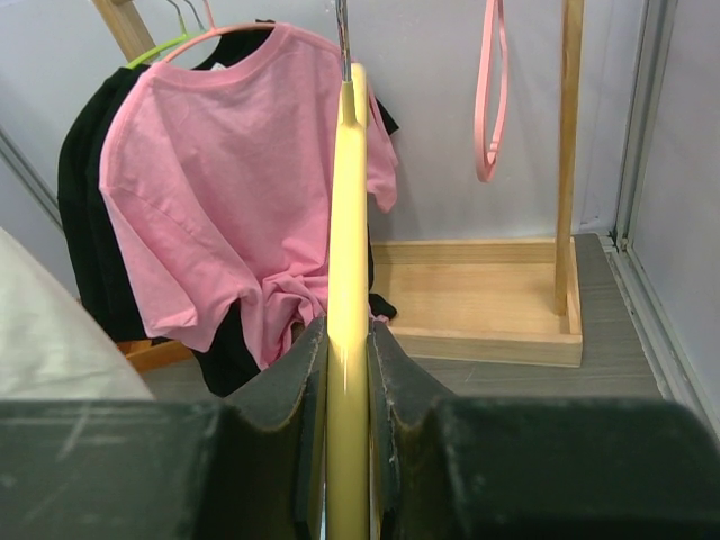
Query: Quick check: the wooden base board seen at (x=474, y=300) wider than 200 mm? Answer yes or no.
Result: yes
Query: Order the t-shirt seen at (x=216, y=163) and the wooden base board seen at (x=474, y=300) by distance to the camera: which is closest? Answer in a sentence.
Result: Between the wooden base board seen at (x=474, y=300) and the t-shirt seen at (x=216, y=163), the nearer to the camera turns out to be the t-shirt.
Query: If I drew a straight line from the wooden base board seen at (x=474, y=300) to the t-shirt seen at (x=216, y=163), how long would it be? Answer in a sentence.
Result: The estimated distance from the t-shirt seen at (x=216, y=163) to the wooden base board seen at (x=474, y=300) is 46.4 cm.
